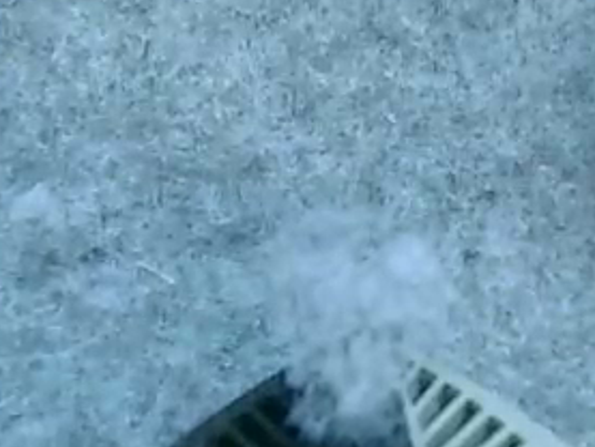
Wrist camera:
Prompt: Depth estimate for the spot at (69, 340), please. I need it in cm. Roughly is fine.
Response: Roughly 14 cm

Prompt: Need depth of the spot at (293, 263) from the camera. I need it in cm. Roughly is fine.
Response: Roughly 13 cm

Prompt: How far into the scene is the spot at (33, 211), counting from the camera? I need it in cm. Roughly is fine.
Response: Roughly 14 cm

